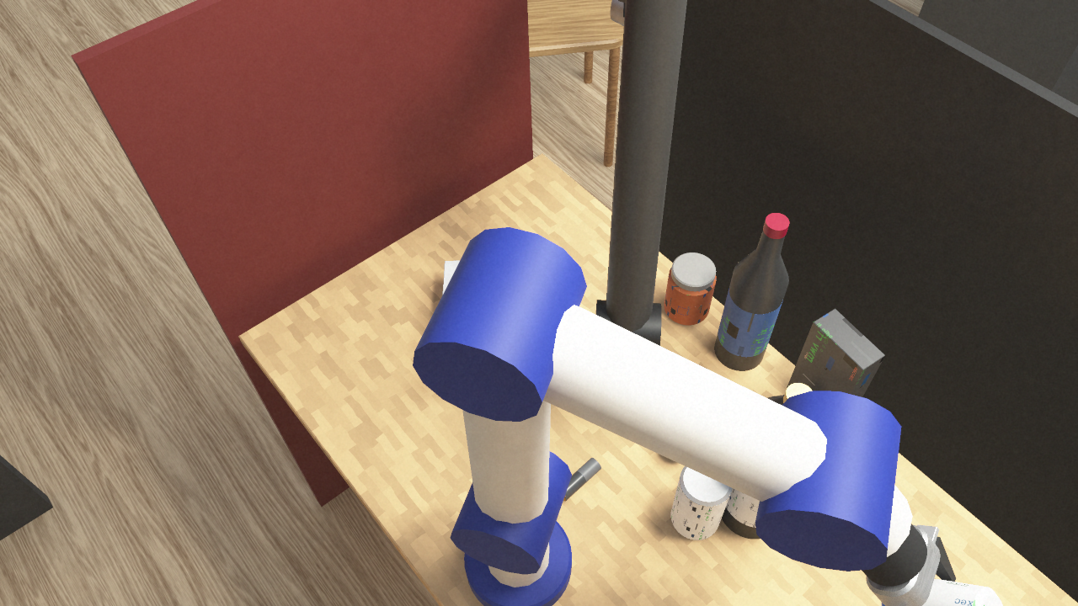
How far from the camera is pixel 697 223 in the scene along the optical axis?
75.52 inches

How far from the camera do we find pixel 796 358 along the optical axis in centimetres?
189.7

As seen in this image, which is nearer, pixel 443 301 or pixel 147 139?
pixel 443 301

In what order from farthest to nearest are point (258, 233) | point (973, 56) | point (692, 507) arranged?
point (258, 233) → point (973, 56) → point (692, 507)

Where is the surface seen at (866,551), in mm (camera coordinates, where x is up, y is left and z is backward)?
(-204, -268, -720)

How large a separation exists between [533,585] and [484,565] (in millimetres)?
69

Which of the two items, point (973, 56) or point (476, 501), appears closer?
point (476, 501)

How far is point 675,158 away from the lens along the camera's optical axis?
1852mm

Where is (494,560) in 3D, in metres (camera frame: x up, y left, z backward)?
(-0.293, 0.050, -1.002)

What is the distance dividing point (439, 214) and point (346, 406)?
0.443 meters

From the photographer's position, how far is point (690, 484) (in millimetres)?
1104

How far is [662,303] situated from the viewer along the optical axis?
1.420 meters

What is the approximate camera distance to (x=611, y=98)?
2419 mm

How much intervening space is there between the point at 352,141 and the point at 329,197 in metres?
0.102

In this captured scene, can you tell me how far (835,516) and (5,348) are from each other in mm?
2277

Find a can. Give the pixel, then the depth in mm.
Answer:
(698,505), 1094 mm

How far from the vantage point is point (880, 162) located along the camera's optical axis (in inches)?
55.62

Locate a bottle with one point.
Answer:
[754,300]

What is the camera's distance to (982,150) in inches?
49.22
